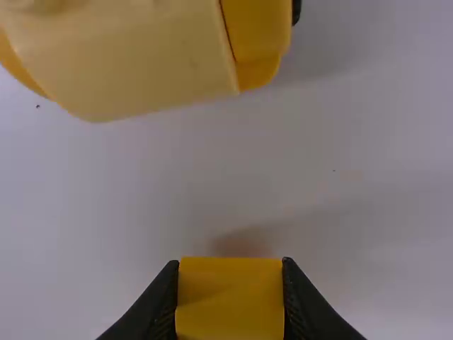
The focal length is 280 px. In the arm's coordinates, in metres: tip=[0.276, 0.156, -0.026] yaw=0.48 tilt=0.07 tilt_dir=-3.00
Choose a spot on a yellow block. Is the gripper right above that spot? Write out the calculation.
Yellow block: pixel (230, 301)
Going straight down, the gripper lands at: (229, 275)
Gap right in the picture ~ 0.001 m
Gap up in the picture ~ 0.002 m
Picture right, in the arm's axes = (cos(yaw), sin(yaw)) = (cos(0.48), sin(0.48)) = (0.887, 0.462)
Picture up, in the arm's axes = (-sin(yaw), cos(yaw)) = (-0.462, 0.887)
Move = gap right * picture right + gap up * picture up = 0.001 * (0.887, 0.462) + 0.002 * (-0.462, 0.887) = (0.000, 0.002) m
Goal = tip + move = (0.276, 0.156) + (0.000, 0.002) = (0.276, 0.158) m
Length of the move = sqrt(0.000**2 + 0.002**2) = 0.002 m
Lined up (within 0.02 m)? 0.002 < 0.02, so yes
